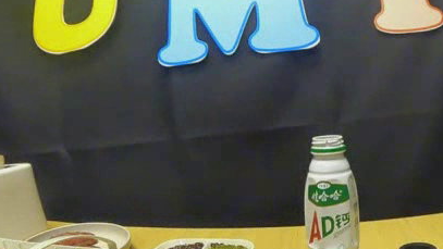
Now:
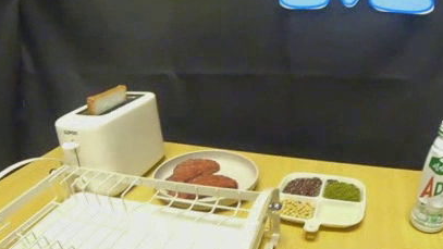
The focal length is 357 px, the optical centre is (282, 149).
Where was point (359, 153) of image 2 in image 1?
[261, 217]
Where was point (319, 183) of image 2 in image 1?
[200, 247]
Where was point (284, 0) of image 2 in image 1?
[163, 58]
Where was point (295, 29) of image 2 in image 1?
[178, 88]
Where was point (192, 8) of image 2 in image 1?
[79, 79]
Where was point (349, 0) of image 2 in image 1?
[229, 47]
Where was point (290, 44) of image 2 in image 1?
[174, 104]
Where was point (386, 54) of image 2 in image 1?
[274, 98]
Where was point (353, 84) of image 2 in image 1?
[242, 137]
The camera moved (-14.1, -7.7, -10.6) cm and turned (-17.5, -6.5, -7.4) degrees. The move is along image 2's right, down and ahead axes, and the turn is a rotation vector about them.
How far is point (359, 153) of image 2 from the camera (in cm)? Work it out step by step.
Match in image 1: (261, 217)
Lens distortion: too large to triangulate
Depth by eye ~ 83.8 cm
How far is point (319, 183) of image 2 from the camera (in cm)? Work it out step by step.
Match in image 1: (200, 247)
Lens distortion: too large to triangulate
Depth by eye ~ 64.6 cm
